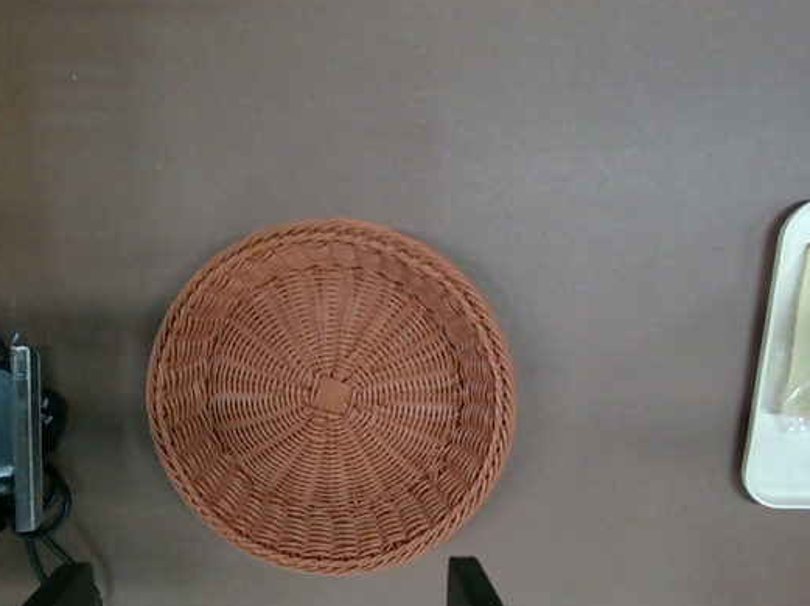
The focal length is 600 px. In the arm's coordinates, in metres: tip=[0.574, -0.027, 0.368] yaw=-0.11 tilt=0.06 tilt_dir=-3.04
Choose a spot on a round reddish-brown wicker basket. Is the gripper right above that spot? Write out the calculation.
Round reddish-brown wicker basket: pixel (331, 393)
Spot straight below the gripper: (363, 352)
Error right in the image ≈ -0.027 m
Error up in the image ≈ -0.037 m
Image right, in the arm's axes = (cos(yaw), sin(yaw)) = (cos(-0.11), sin(-0.11)) = (0.994, -0.110)
Image up, in the arm's axes = (-sin(yaw), cos(yaw)) = (0.110, 0.994)
Move = error right × image right + error up × image up = -0.027 × (0.994, -0.110) + (-0.037) × (0.110, 0.994) = (-0.031, -0.034) m
Goal = tip + move = (0.574, -0.027) + (-0.031, -0.034) = (0.543, -0.061) m
Distance to move = √((-0.031)² + (-0.034)²) = 0.046 m
Lined up (within 0.02 m)? 0.046 ≥ 0.02, so no
